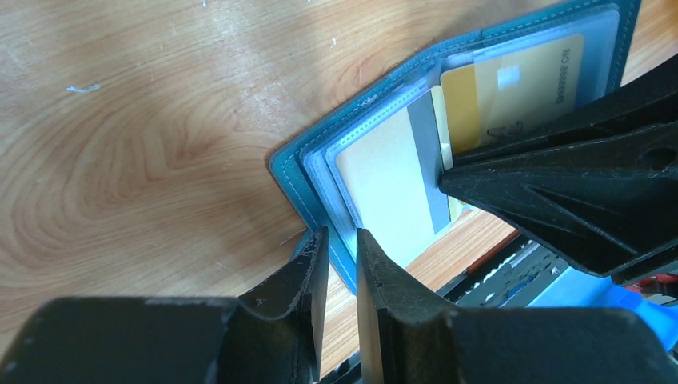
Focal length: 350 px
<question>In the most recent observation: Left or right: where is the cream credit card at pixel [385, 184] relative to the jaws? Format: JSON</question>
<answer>{"estimate": "right"}</answer>
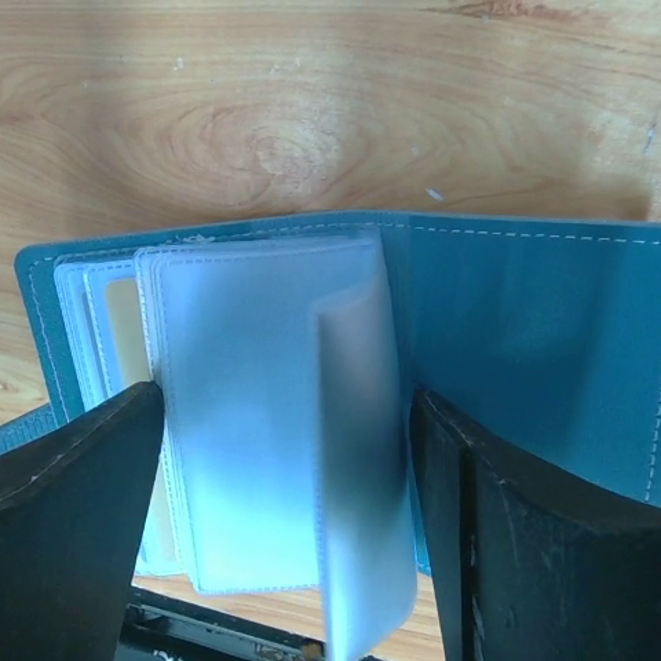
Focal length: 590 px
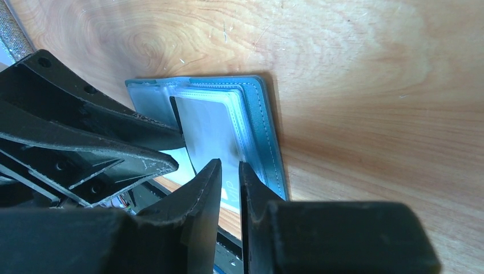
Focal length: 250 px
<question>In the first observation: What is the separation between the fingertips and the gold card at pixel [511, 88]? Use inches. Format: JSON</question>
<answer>{"estimate_in": 3.7}</answer>
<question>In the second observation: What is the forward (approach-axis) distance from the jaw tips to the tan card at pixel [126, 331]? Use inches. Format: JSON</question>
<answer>{"estimate_in": 0.3}</answer>
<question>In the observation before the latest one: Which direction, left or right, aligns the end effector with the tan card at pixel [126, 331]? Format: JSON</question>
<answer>{"estimate": "left"}</answer>
